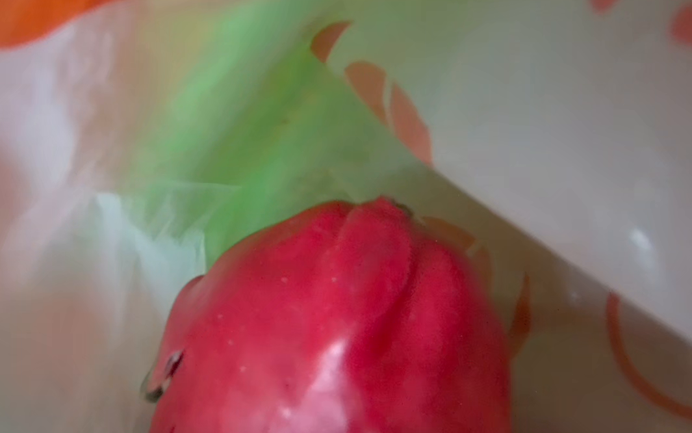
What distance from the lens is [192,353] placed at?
0.074 meters

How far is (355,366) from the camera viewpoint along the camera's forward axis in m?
0.065

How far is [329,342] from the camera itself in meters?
0.065

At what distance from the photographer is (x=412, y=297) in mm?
72

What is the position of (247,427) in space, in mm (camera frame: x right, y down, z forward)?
(-16, 31, 65)

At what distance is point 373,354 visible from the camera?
6.6 cm

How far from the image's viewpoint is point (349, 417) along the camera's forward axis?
0.206 ft

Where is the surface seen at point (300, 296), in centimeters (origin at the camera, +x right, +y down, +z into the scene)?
(-0.8, 1.2, 6.9)

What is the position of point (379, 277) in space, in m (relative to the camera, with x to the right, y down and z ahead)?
(0.005, 0.009, 0.070)

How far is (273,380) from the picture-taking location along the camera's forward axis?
66 mm

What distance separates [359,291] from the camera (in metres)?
0.068

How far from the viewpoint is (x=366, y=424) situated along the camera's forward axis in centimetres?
6.3
